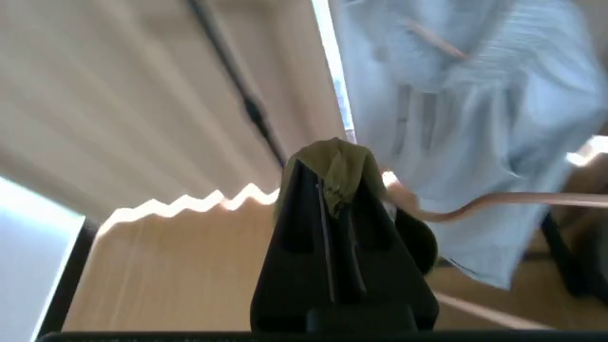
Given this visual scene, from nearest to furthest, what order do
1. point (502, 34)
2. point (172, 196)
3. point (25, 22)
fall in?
point (502, 34) → point (25, 22) → point (172, 196)

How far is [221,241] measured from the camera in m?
1.353

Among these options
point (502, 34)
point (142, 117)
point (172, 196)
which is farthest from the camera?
point (172, 196)

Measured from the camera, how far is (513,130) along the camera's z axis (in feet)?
1.105

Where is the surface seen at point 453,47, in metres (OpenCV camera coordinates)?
(0.196, -0.160, 0.394)

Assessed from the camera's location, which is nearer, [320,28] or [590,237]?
[320,28]

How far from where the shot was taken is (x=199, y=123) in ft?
2.959

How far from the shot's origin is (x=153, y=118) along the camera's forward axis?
882 millimetres

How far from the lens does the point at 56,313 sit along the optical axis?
1378mm

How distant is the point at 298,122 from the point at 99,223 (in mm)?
1302

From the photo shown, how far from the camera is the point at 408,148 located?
1.950 ft

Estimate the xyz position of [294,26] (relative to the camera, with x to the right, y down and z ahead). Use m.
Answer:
(-0.016, -0.304, 0.642)

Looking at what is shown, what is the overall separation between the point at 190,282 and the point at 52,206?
729 millimetres

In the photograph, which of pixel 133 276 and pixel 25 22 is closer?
pixel 25 22

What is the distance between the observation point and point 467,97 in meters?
0.373

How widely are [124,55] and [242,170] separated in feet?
1.811

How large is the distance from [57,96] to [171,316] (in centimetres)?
92.8

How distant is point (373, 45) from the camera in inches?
21.86

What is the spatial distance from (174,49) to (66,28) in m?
0.220

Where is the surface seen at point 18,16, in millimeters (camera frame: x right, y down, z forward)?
(-574, -314, 619)

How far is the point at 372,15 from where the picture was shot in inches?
18.42

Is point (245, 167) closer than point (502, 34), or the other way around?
point (502, 34)

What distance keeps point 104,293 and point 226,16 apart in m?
1.403
